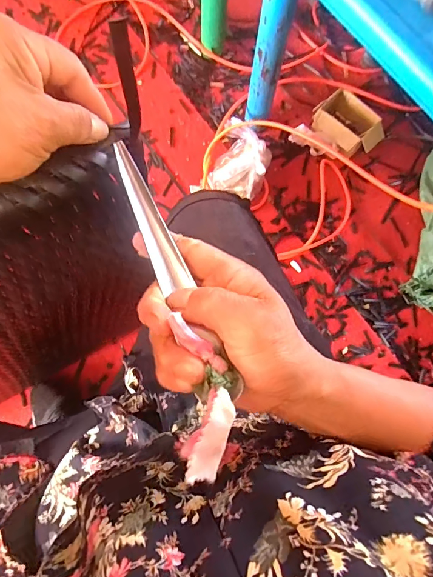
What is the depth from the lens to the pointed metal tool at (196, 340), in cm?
21.7
